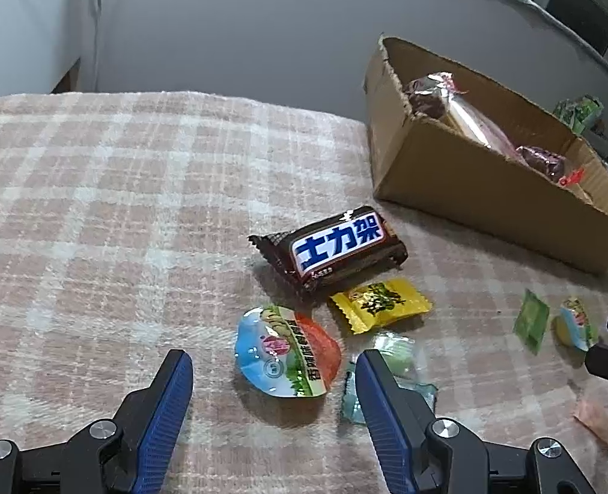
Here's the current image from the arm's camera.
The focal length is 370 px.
The distance from the camera to pixel (x=275, y=29) comes out to 0.581 m.
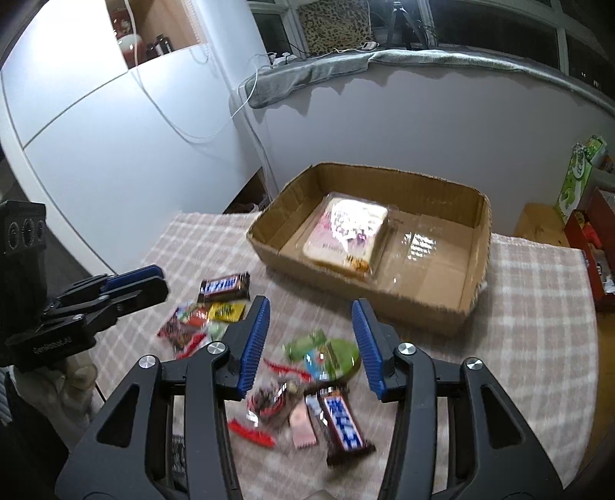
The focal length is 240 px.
The distance from the camera to pixel (x=187, y=291) comes out to 0.332 m.
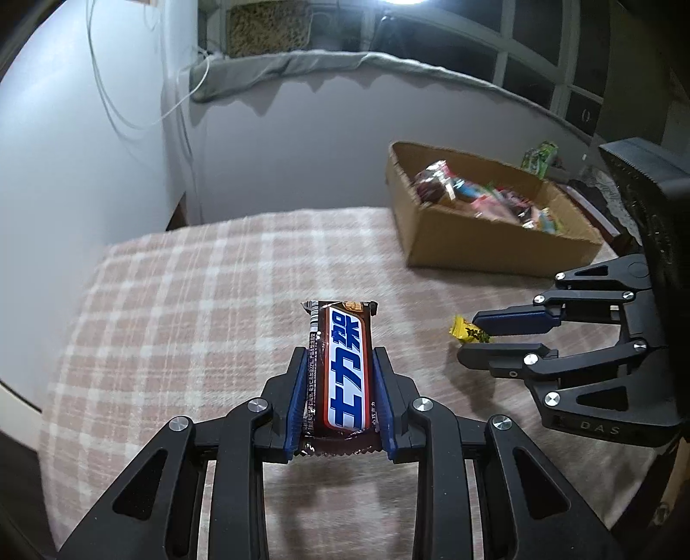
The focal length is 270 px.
The distance from the camera to pixel (x=297, y=377) comes out to 0.097 m.
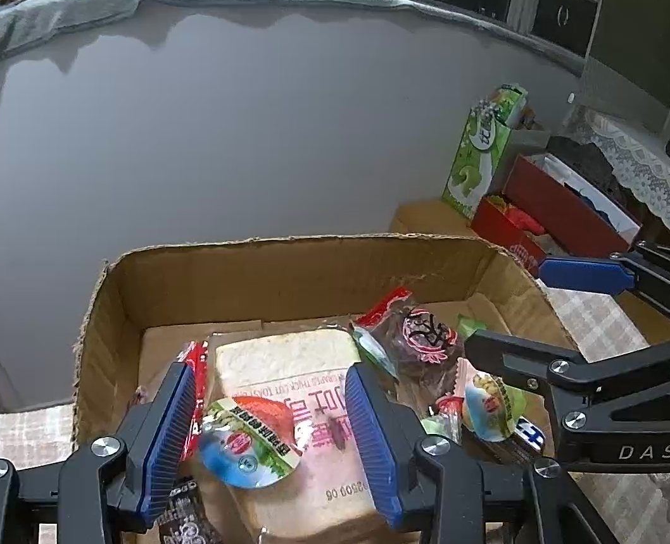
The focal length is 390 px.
The distance from the camera to pixel (x=48, y=541) comes out to 0.120 m.
